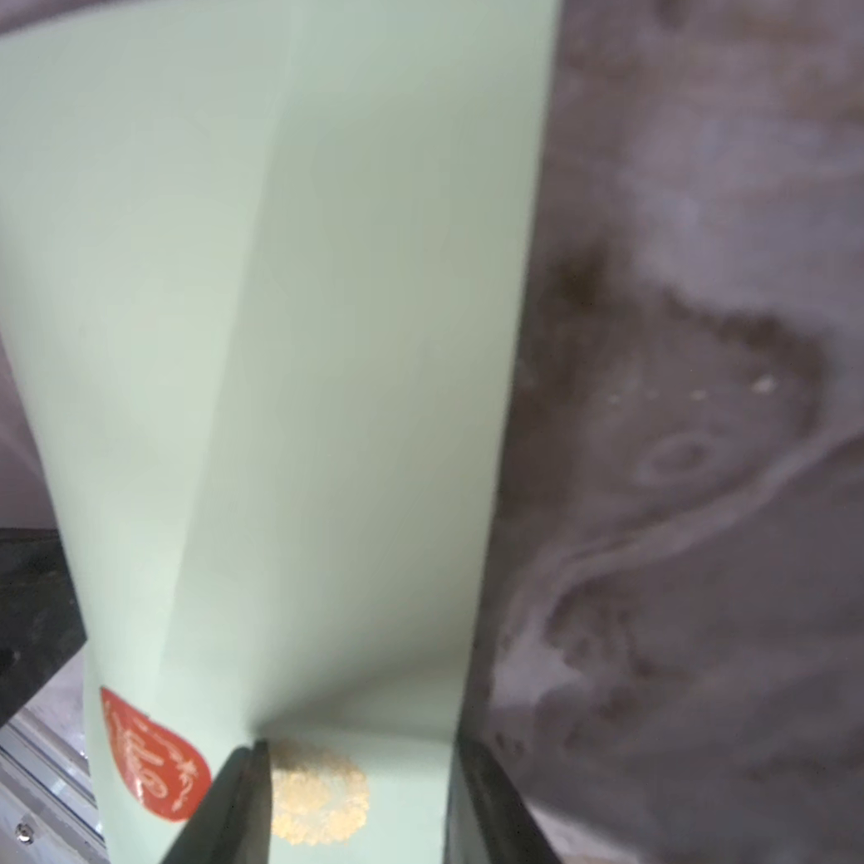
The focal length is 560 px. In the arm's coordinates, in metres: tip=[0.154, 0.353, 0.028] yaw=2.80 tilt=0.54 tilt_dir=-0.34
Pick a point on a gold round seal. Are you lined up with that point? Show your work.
Gold round seal: at (319, 792)
Where the gripper would land: (366, 768)
Gap right in the picture ≈ -0.008 m
Gap up in the picture ≈ -0.008 m
Picture right, in the arm's axes = (cos(yaw), sin(yaw)) = (cos(2.80), sin(2.80)) = (-0.942, 0.335)
Picture up, in the arm's axes = (-sin(yaw), cos(yaw)) = (-0.335, -0.942)
Move = gap right * picture right + gap up * picture up = -0.008 * (-0.942, 0.335) + (-0.008) * (-0.335, -0.942) = (0.010, 0.005) m
Goal = tip + move = (0.154, 0.353) + (0.010, 0.005) = (0.164, 0.358) m
Distance to move = sqrt(0.010^2 + 0.005^2) = 0.011 m
Lined up (within 0.02 m)? 0.011 < 0.02, so yes
